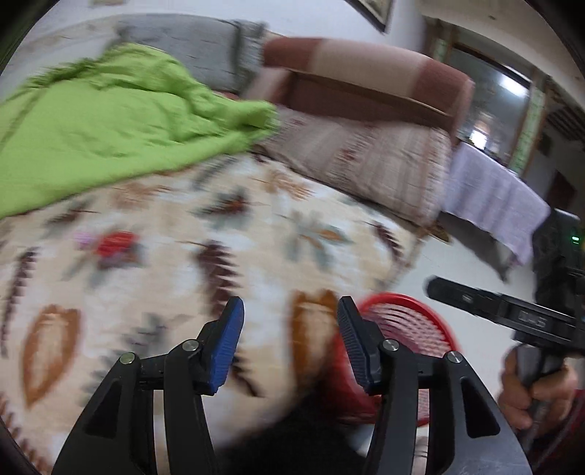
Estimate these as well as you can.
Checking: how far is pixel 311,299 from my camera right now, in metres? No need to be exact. Its depth is about 0.29 m.
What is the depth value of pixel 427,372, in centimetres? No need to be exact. Its depth is about 6 cm.
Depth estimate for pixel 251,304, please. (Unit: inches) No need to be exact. Roughly 10 in from the viewpoint.
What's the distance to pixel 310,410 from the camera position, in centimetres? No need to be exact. That's 20 cm.
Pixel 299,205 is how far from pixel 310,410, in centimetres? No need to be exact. They're about 38 cm apart.
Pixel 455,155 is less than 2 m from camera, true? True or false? true
